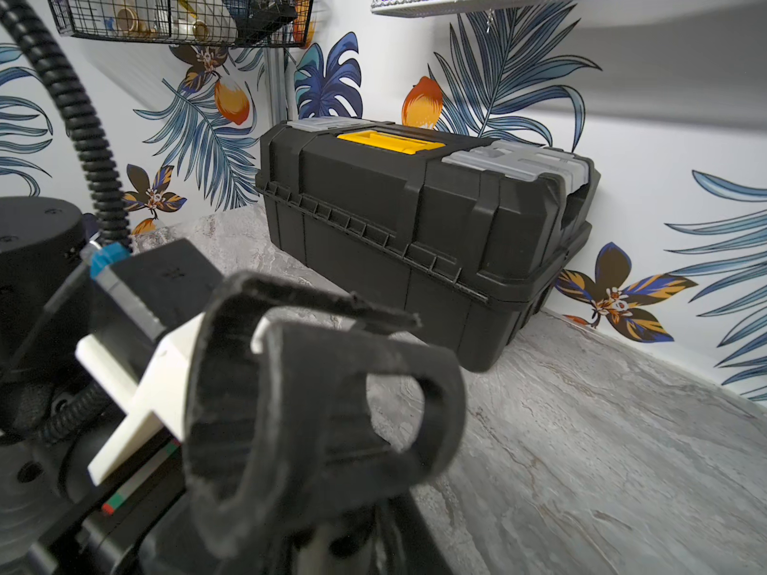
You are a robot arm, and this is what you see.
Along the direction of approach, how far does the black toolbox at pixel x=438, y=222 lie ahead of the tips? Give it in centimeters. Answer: 23.0cm
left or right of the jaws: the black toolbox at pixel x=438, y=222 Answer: right
